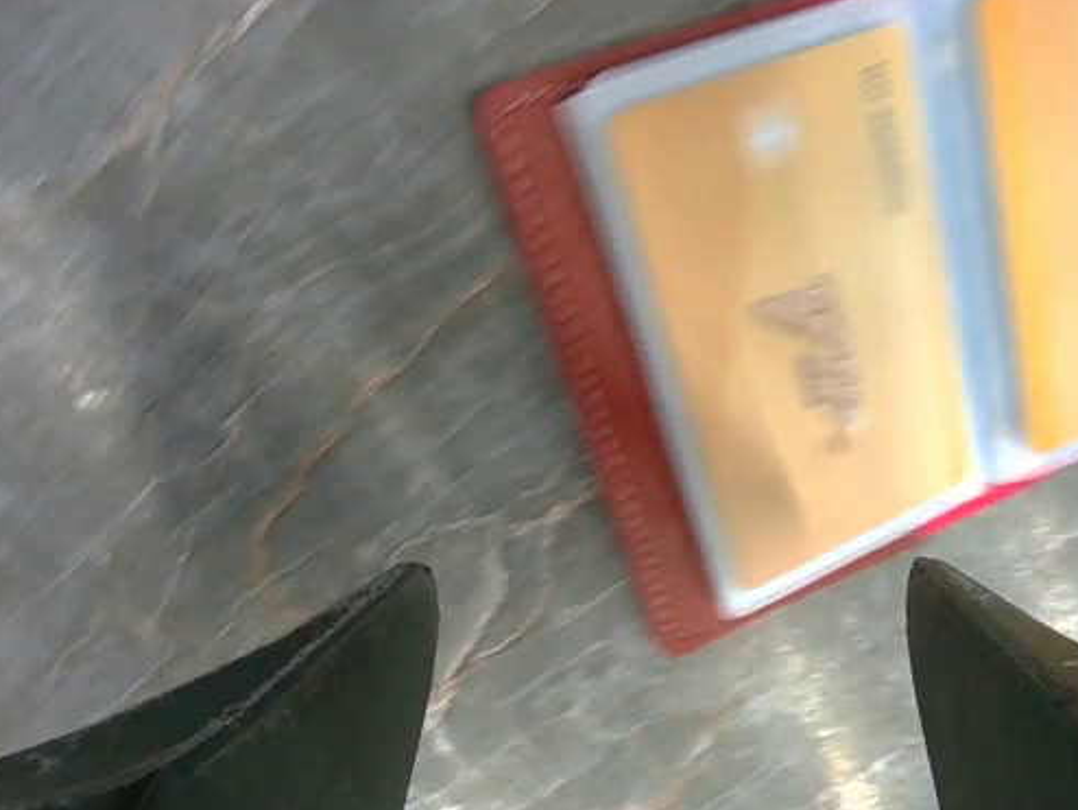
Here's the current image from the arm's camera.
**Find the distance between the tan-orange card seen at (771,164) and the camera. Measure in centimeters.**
14.8 cm

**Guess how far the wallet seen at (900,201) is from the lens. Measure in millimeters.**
158 mm

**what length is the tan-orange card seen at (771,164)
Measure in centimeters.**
8.4 cm

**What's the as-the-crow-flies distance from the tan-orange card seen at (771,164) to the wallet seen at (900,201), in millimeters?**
25 mm

